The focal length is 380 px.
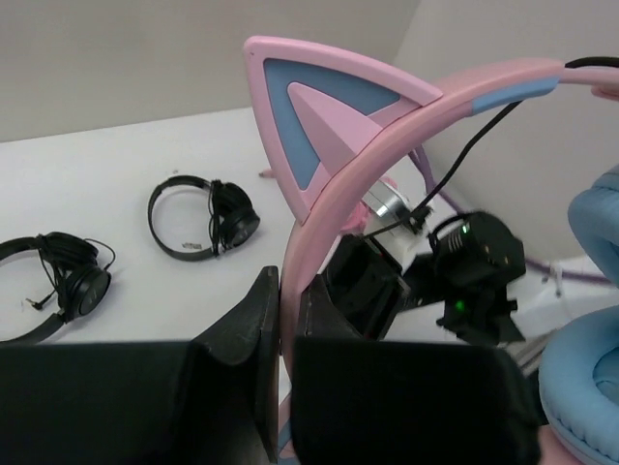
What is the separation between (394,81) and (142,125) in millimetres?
757

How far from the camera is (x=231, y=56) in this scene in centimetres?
72.9

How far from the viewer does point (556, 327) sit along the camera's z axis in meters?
0.372

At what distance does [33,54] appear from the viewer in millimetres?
558

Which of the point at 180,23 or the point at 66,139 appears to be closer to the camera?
the point at 180,23

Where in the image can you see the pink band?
(387,145)

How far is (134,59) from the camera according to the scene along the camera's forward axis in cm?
63.9

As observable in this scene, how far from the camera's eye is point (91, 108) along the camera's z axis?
67.4 centimetres

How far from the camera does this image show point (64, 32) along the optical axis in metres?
0.553

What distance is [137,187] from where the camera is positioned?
2.158 ft

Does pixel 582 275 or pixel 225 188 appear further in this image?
pixel 225 188

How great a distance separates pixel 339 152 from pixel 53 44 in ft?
2.141

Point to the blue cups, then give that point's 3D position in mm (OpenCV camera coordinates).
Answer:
(590, 387), at (118, 63, 157)

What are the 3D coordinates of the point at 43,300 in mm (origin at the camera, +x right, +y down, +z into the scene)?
(-355, 86, 501)

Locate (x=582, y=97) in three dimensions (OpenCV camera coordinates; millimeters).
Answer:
(475, -241, 654)

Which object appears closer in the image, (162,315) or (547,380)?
(547,380)

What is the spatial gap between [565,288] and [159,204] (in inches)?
23.11

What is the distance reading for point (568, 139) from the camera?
69.3 cm

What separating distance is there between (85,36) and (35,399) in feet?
2.296
